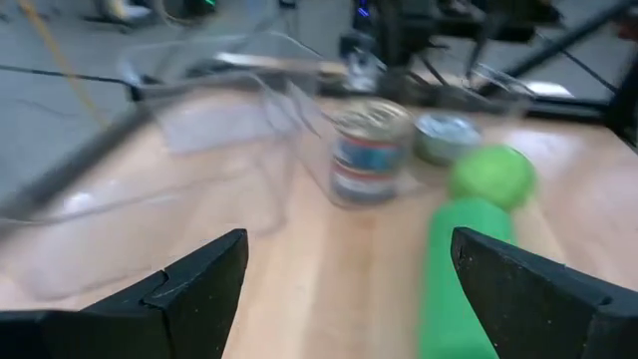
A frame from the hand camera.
> Along the viewing direction, how far away is the green bottle @ (445, 289), in centimetres? Just the number.
21.6
> Depth order question: does pixel (520, 158) come after pixel (427, 176) going away from the camera?
no
> pixel (332, 78) further from lens than the can @ (371, 150)
yes
> Which has the lower depth value, pixel (217, 58) or pixel (60, 105)?
pixel (217, 58)
